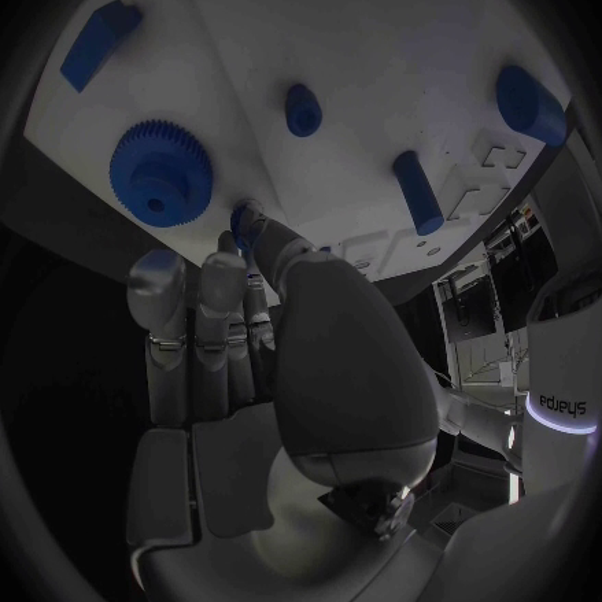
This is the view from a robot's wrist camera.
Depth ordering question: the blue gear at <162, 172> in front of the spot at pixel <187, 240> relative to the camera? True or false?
True
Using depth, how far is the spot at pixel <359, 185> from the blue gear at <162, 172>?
About 11.5 centimetres
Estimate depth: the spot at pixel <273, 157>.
About 8.1 centimetres
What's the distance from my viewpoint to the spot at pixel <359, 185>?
About 10.7 centimetres
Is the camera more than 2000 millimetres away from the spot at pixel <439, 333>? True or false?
False
